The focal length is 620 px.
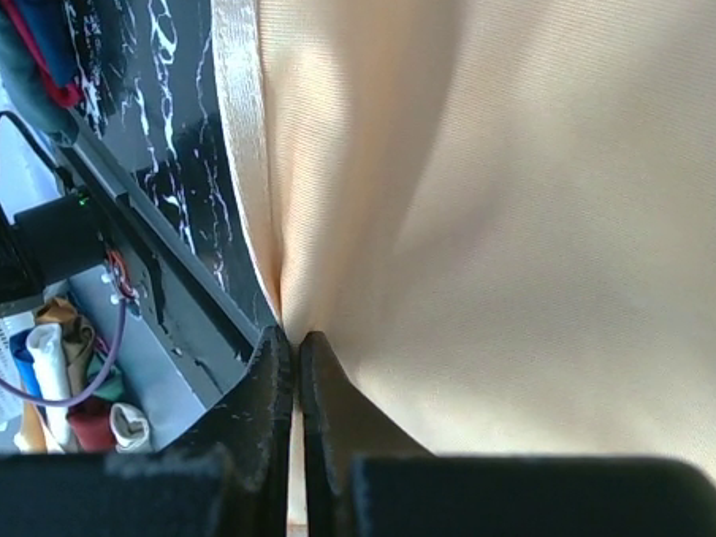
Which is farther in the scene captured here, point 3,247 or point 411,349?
point 3,247

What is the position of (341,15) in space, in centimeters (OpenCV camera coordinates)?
(-0.3, -4.5, 11.0)

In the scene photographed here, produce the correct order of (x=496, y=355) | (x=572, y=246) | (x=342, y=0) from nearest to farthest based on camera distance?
(x=342, y=0) → (x=572, y=246) → (x=496, y=355)

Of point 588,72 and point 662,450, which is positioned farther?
point 662,450

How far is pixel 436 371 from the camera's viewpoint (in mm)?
158

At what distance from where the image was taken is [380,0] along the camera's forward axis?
4.45 inches

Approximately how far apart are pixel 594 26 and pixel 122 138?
1.135ft

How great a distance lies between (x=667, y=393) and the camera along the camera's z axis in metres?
0.13

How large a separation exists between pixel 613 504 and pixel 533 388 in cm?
12.3

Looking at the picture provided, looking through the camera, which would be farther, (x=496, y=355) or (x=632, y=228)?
(x=496, y=355)

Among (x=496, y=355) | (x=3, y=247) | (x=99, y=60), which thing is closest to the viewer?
(x=496, y=355)

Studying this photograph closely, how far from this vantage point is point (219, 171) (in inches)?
11.34

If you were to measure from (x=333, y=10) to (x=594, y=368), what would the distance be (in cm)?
9.4

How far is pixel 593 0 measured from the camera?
0.348ft

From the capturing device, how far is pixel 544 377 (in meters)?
0.15

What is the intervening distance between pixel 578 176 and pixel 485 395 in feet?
0.20

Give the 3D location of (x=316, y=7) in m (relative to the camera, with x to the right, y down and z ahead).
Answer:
(-0.007, -0.046, 0.108)

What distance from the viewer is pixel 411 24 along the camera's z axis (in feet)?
0.39

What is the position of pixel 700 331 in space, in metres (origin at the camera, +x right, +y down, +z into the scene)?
(0.065, 0.012, 0.123)

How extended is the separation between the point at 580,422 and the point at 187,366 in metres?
0.36

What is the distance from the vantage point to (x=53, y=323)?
2.566 feet

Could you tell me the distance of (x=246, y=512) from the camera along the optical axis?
44 millimetres

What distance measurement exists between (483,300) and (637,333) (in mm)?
32
